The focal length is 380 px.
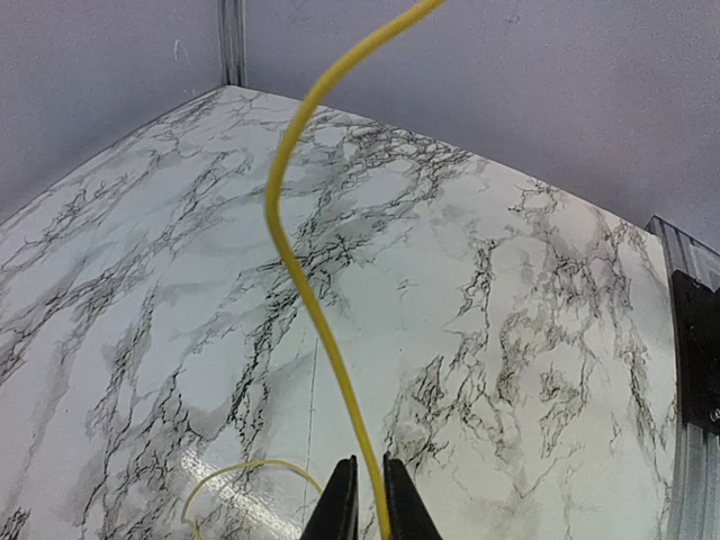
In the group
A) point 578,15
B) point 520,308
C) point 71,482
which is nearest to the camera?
point 71,482

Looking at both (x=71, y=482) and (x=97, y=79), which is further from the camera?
(x=97, y=79)

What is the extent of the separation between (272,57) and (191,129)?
0.214 m

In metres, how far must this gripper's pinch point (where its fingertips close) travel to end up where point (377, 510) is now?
0.121

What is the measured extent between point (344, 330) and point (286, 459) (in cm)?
10.0

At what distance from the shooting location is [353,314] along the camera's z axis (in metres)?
0.276

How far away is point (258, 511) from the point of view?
0.179m

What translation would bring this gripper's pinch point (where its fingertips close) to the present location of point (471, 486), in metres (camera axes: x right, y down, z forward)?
(0.062, 0.071, 0.105)

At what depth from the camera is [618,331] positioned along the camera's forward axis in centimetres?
28.3

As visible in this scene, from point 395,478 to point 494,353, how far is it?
20.3 cm

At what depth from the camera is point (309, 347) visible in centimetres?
25.4

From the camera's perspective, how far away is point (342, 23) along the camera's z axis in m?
0.463

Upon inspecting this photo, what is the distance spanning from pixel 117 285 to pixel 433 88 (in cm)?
44.9

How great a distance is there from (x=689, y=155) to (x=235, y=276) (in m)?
0.544

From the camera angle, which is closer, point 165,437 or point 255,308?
point 165,437

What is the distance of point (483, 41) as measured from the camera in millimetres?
399

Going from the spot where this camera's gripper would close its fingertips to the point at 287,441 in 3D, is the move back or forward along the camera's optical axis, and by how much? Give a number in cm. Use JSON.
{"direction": "forward", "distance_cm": 11.6}

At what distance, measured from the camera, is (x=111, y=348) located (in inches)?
9.17

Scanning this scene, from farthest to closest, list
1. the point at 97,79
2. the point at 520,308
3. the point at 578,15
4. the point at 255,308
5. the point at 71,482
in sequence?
the point at 97,79 > the point at 578,15 > the point at 520,308 > the point at 255,308 > the point at 71,482

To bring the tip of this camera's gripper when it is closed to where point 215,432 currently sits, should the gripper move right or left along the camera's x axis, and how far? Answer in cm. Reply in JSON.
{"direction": "left", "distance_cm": 9.4}

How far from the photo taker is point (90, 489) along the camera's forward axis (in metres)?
0.166

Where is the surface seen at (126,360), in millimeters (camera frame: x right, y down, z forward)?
(-171, 59, 229)

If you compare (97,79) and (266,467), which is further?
(97,79)

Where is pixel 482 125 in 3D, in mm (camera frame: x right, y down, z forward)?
(157, -208, 476)

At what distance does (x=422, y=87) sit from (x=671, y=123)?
339 mm

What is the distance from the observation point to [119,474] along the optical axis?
177 mm

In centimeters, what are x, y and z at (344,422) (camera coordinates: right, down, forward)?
(-1.4, 8.8, 22.0)
